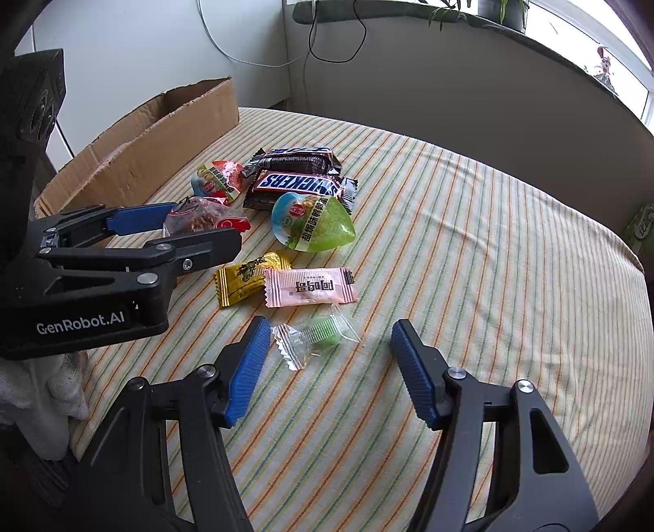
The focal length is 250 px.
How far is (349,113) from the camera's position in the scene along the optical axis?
2.040 ft

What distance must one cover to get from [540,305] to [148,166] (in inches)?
13.16

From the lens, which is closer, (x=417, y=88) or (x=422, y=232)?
(x=422, y=232)

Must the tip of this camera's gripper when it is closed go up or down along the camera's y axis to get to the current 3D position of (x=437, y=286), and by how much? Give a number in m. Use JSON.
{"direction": "up", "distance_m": 0.020}

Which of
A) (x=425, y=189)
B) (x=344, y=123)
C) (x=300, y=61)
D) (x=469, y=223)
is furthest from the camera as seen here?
(x=300, y=61)

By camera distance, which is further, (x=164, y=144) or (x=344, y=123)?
(x=344, y=123)

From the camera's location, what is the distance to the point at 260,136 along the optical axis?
0.811ft

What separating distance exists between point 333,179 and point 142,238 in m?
0.162

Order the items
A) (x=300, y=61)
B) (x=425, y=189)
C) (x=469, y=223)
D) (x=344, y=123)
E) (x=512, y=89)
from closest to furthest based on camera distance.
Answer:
(x=469, y=223) < (x=425, y=189) < (x=344, y=123) < (x=512, y=89) < (x=300, y=61)

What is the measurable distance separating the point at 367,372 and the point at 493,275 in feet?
0.340

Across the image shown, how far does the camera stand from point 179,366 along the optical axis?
0.110 metres

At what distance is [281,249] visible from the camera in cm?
15.7

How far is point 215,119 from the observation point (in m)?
0.232

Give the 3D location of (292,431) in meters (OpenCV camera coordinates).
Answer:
(-0.017, 0.079, 0.094)

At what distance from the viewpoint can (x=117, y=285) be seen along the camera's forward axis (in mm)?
60

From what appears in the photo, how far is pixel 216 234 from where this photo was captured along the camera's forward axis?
11.3 cm

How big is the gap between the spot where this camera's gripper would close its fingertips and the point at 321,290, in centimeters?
2.1

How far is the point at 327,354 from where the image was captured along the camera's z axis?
11.7 cm

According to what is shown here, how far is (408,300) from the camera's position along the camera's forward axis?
134 mm

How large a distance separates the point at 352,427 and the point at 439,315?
0.246 ft

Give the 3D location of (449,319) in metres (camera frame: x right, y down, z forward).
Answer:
(0.067, 0.034, 0.125)

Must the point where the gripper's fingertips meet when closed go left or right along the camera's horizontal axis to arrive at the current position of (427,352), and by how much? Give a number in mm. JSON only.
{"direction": "right", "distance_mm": 37}

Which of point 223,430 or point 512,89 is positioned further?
point 512,89

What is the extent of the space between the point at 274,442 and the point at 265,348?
0.047 metres

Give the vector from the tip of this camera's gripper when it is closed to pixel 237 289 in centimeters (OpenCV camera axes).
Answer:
(-5.2, -1.9, 0.4)

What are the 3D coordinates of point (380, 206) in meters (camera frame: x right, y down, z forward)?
(0.038, -0.037, 0.177)

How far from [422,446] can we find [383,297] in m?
0.083
